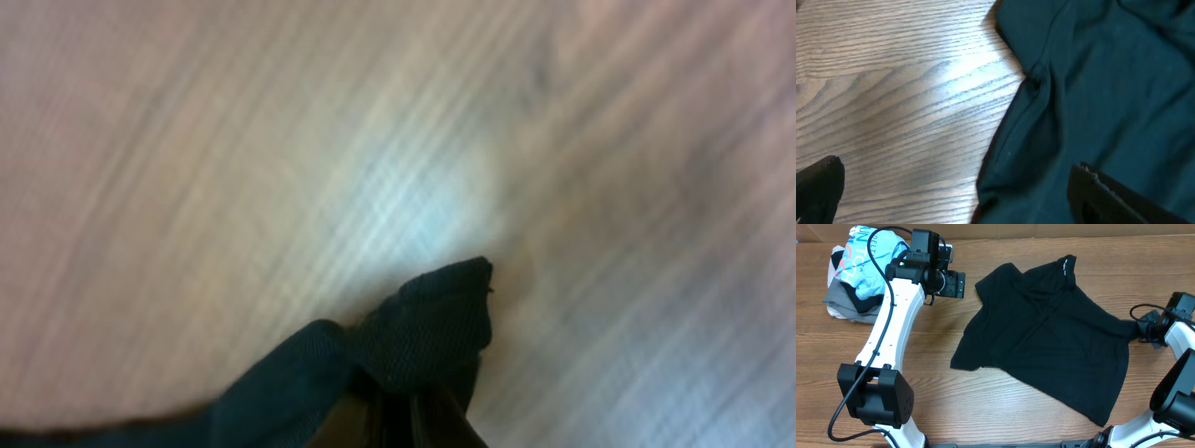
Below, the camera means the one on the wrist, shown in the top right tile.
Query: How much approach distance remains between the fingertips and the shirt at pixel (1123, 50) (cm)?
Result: about 20.2 cm
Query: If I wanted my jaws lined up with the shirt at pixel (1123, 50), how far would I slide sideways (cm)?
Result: right 17.9 cm
